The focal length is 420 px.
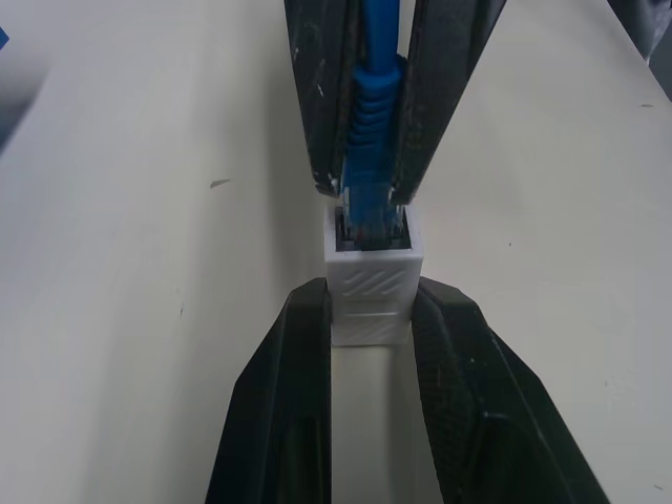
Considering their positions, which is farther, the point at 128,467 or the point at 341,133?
the point at 128,467

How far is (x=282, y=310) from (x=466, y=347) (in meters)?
0.033

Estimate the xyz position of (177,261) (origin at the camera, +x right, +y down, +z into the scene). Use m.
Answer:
(-0.046, 0.002, 0.121)

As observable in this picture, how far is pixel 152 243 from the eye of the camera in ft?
0.409

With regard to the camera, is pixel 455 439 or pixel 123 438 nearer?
pixel 455 439

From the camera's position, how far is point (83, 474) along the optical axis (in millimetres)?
91

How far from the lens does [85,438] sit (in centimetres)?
9.5

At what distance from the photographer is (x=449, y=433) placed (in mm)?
67

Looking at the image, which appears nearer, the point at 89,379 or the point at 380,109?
the point at 380,109

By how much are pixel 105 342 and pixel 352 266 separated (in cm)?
7.1

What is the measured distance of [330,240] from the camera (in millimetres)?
83

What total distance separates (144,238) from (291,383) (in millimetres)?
84

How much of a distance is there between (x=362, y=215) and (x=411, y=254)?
0.013m

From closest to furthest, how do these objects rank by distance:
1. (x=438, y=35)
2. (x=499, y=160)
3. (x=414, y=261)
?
(x=438, y=35)
(x=414, y=261)
(x=499, y=160)

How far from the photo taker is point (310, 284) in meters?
0.091

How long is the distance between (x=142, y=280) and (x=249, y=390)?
0.226 feet

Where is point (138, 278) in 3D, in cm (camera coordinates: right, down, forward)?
(-5.7, 0.7, 11.8)

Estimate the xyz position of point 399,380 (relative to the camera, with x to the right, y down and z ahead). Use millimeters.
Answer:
(15, 30, 98)

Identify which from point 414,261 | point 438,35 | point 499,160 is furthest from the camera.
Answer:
point 499,160

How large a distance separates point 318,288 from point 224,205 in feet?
0.197

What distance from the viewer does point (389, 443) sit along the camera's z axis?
91mm

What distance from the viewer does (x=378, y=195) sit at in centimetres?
7.4

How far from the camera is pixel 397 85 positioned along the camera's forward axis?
0.198ft
